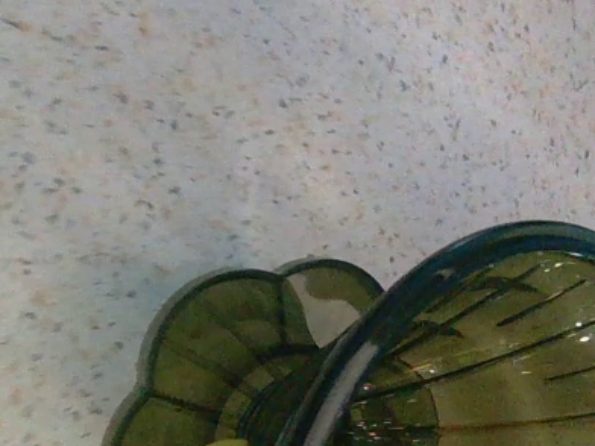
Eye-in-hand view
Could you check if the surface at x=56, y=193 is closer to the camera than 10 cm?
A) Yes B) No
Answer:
B
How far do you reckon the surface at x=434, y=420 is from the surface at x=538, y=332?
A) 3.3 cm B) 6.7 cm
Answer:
A
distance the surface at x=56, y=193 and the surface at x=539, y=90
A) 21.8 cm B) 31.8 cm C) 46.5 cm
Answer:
A
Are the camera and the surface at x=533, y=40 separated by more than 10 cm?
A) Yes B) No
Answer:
A
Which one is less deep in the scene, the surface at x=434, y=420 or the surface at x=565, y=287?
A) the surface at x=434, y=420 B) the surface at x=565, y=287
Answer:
B
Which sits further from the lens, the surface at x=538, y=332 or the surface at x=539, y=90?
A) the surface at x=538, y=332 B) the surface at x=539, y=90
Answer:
B
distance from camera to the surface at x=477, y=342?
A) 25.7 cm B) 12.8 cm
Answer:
B
